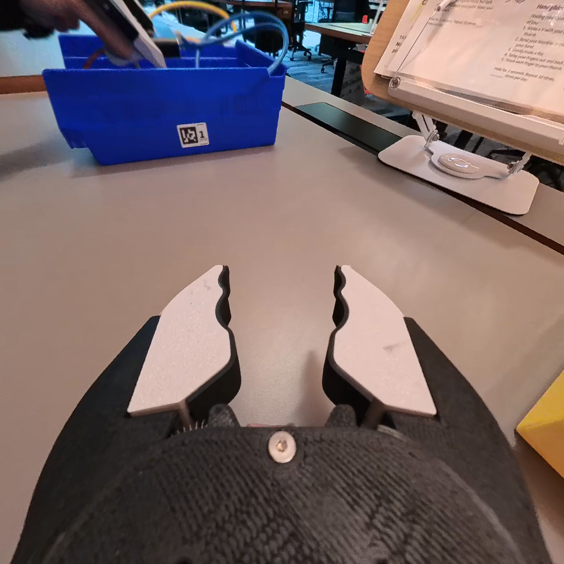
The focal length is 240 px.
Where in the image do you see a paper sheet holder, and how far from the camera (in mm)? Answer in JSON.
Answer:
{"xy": [457, 171], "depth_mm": 373}

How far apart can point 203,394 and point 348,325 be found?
0.052 m

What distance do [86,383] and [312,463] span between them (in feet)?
0.583

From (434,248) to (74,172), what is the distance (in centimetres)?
46.0

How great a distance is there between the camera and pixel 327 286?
0.223 metres

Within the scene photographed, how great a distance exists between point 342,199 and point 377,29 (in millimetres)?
230

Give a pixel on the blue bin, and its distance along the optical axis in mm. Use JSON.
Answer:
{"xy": [164, 112], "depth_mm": 304}

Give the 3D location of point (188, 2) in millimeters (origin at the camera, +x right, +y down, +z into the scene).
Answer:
(-151, -451, 382)

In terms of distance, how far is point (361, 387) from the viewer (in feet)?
0.215

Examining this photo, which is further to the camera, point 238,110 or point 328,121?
point 328,121

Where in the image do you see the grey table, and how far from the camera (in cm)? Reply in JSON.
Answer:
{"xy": [274, 213], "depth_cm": 28.7}

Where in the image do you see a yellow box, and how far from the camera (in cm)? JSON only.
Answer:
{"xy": [546, 427], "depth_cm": 12.5}

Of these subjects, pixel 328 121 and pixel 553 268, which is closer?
pixel 553 268

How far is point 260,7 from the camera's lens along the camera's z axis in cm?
243.2

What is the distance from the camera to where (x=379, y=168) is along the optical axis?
0.383m

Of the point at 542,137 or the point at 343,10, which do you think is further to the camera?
the point at 343,10

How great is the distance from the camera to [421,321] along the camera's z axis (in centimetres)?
20.6

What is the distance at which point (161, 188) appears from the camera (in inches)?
11.98

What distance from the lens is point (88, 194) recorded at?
0.284m

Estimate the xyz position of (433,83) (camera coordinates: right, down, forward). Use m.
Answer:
(0.178, -0.233, 0.279)

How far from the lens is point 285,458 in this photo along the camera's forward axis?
52 millimetres
